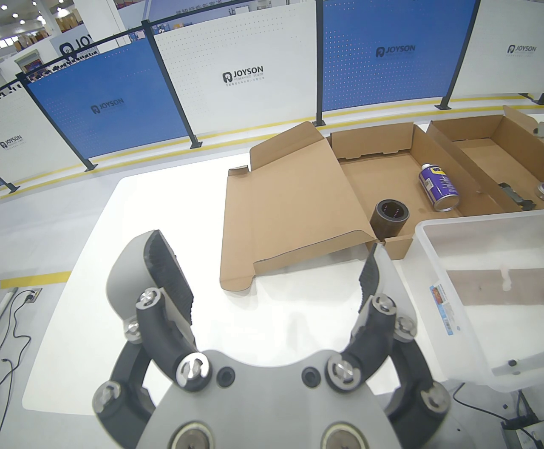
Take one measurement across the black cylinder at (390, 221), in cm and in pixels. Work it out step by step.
Actual size ≈ 5.0 cm
Edges: (373, 211), (401, 228)
Apparent size = √((401 − 373)² + (228 − 211)²) = 33 px
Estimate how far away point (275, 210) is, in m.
0.418
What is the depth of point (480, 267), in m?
0.312
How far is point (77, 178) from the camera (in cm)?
246.5
